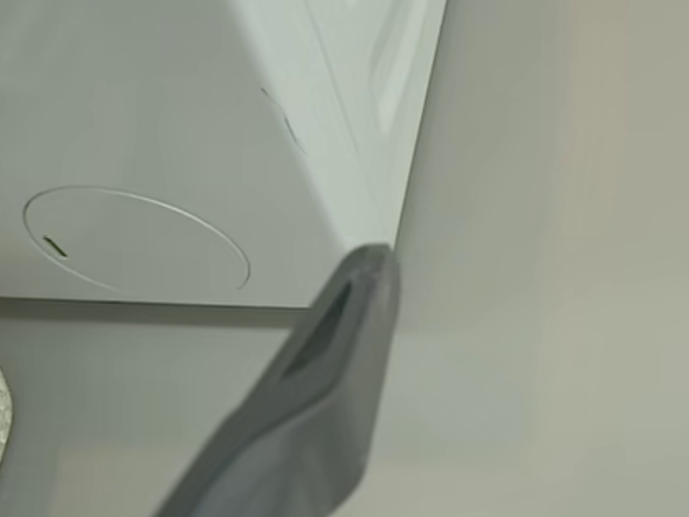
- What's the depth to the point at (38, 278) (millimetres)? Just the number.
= 523
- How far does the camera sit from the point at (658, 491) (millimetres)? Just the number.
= 419
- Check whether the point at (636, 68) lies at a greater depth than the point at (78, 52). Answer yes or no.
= yes
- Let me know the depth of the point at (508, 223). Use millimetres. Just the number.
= 552
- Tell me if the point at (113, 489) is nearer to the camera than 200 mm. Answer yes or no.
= no
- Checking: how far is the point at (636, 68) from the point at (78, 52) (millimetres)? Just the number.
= 426
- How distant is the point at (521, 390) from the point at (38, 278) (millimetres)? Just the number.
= 291
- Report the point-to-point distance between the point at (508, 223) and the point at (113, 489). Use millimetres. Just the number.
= 292
